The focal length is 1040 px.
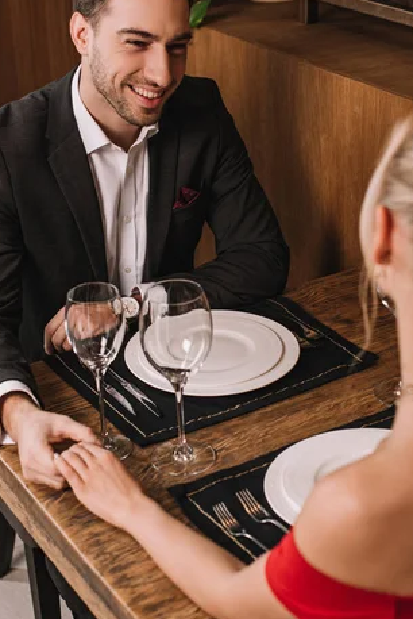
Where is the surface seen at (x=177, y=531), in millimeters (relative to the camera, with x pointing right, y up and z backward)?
(-34, -262, -1231)

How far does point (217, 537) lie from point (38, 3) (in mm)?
2837

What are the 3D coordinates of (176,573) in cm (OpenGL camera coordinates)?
(-3, -30, -119)

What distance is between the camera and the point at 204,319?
1.37 m

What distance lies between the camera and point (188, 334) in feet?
4.47

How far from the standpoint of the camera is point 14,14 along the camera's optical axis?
12.9 feet

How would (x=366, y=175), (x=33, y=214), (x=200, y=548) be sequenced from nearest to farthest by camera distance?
(x=200, y=548) → (x=33, y=214) → (x=366, y=175)

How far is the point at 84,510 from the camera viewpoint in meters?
1.35

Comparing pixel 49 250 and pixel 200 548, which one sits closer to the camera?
pixel 200 548

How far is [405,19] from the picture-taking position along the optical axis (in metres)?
2.41

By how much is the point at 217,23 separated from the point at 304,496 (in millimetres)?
1803

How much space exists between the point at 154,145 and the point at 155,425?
836mm

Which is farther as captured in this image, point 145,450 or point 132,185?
point 132,185

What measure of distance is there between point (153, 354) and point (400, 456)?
0.45 m

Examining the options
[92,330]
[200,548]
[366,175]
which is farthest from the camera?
[366,175]

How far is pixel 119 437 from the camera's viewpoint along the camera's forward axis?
1.48m

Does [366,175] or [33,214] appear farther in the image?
[366,175]

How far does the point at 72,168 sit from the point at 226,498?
36.0 inches

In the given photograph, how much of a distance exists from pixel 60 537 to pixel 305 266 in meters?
1.50

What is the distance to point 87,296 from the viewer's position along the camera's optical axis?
1.49 metres

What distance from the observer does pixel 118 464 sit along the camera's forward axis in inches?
53.4

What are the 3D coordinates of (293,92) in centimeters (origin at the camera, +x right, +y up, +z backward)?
(21, 53, -253)

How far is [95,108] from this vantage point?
2.08 meters
